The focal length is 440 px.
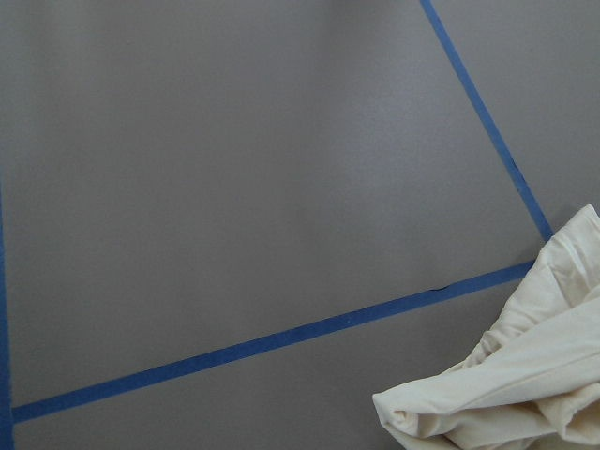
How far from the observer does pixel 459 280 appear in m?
0.319

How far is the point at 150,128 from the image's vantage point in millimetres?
357

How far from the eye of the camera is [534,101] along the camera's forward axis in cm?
37.7

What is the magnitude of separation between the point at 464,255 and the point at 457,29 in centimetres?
21.9

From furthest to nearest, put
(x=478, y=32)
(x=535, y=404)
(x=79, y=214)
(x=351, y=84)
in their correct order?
(x=478, y=32) > (x=351, y=84) > (x=79, y=214) > (x=535, y=404)

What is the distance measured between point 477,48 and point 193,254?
0.311 m

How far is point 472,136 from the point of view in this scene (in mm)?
362

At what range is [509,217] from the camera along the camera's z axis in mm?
338

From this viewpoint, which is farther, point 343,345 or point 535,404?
point 343,345

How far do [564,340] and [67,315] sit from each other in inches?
12.80

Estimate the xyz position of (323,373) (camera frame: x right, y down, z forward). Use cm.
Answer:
(1.6, 9.8, 29.3)

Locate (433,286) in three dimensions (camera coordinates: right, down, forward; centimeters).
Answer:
(9.7, 4.3, 31.7)

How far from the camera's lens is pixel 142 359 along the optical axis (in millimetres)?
294

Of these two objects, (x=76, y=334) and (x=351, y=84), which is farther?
(x=351, y=84)

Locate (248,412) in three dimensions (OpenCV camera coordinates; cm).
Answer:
(-3.4, 12.0, 28.4)

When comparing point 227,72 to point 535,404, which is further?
point 227,72

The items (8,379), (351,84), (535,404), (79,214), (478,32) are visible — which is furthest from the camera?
(478,32)

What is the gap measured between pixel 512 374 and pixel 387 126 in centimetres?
21.2

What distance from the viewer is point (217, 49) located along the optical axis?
1.272 ft

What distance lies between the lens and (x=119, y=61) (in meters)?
0.380

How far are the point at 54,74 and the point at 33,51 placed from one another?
0.116 ft

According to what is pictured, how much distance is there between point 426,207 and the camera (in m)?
0.339

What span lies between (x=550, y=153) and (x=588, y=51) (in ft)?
0.404
